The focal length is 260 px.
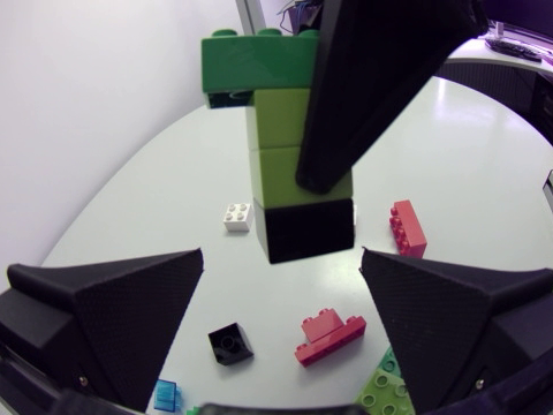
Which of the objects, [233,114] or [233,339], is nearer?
[233,339]

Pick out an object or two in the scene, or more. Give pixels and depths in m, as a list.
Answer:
- black brick [310,231]: 0.086 m
- dark green brick [258,63]: 0.072 m

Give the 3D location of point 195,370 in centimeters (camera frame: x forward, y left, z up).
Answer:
(21.6, 8.1, -16.4)

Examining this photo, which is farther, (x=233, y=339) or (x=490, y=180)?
(x=490, y=180)

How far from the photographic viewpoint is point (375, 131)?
0.075m

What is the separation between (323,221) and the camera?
0.087m

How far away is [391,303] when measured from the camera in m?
0.082

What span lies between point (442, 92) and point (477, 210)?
1.278 feet

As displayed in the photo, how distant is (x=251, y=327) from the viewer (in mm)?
242

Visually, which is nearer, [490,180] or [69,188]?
[490,180]

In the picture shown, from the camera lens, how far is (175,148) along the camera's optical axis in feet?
1.835

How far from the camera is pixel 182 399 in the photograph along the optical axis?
194mm

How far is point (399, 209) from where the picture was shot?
0.865 feet

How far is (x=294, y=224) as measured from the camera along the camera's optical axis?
85 mm

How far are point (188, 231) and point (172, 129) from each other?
41.4 cm

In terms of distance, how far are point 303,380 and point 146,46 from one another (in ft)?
2.677

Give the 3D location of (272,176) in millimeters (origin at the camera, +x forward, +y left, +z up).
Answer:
(80, 1, 9)
